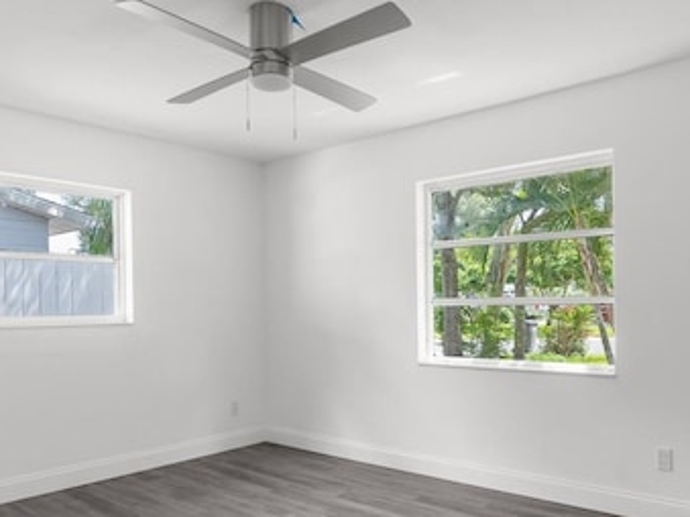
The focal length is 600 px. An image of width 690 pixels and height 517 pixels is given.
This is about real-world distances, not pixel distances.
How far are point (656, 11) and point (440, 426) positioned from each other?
2.94 metres

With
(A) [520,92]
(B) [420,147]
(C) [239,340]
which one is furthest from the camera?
(C) [239,340]

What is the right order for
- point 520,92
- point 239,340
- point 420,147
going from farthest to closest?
point 239,340
point 420,147
point 520,92

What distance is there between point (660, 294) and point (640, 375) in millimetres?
496

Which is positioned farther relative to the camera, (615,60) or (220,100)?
(220,100)

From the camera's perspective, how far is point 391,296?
476 cm

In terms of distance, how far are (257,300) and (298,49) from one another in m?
3.40

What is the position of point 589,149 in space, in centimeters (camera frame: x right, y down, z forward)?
(154, -68, 376)

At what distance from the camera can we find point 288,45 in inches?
106

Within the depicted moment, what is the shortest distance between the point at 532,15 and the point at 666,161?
1258 millimetres

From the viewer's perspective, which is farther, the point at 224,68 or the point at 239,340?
the point at 239,340

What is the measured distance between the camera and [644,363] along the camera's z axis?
344 cm

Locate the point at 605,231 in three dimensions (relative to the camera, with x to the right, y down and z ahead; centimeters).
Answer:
(164, -17, 372)

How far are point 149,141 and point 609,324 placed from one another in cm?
376

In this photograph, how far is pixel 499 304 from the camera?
167 inches

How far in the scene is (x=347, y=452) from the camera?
492cm

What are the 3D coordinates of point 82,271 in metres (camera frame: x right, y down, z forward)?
(-1.98, 0.11, 4.63)

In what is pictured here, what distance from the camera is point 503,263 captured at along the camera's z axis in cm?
428

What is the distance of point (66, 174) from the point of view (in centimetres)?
450

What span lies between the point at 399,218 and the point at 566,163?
1348 mm

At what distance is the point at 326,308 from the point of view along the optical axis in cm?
521

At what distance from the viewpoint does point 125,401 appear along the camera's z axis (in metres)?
4.67
